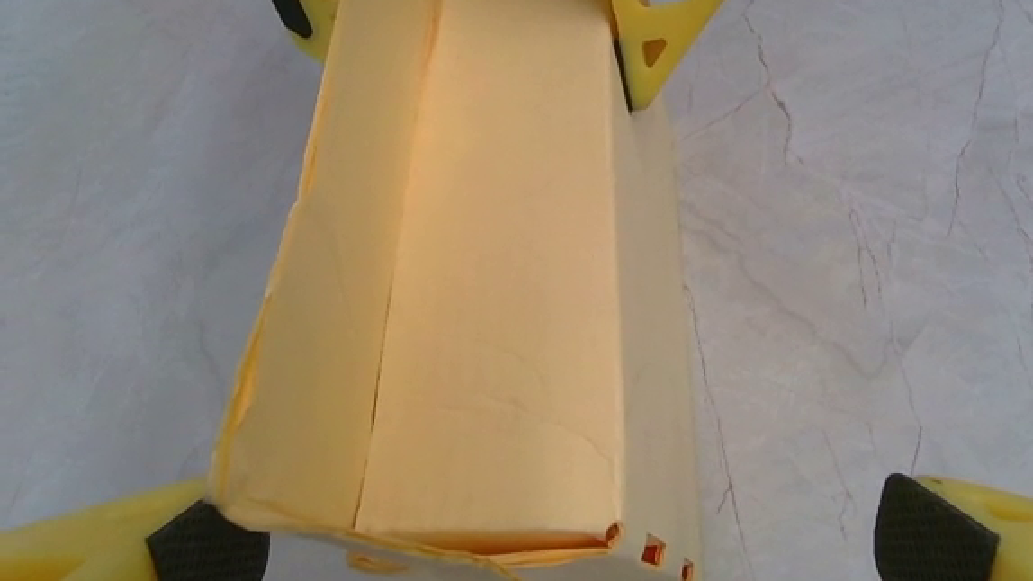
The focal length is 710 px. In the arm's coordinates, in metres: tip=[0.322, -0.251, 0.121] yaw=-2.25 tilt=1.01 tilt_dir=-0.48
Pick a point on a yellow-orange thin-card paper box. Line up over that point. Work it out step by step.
Yellow-orange thin-card paper box: pixel (461, 407)
Going straight down, the gripper lands at: (578, 519)
Gap right in the picture ≈ -0.017 m
Gap up in the picture ≈ 0.017 m
Picture right, in the arm's axes = (cos(yaw), sin(yaw)) = (cos(-2.25), sin(-2.25)) = (-0.628, -0.778)
Picture up, in the arm's axes = (-sin(yaw), cos(yaw)) = (0.778, -0.628)
Move = gap right × picture right + gap up × picture up = -0.017 × (-0.628, -0.778) + 0.017 × (0.778, -0.628) = (0.024, 0.003) m
Goal = tip + move = (0.322, -0.251) + (0.024, 0.003) = (0.346, -0.248) m
Distance to move = √(0.024² + 0.003²) = 0.024 m
Lined up to begin with (within 0.02 m)? 0.024 ≥ 0.02, so no
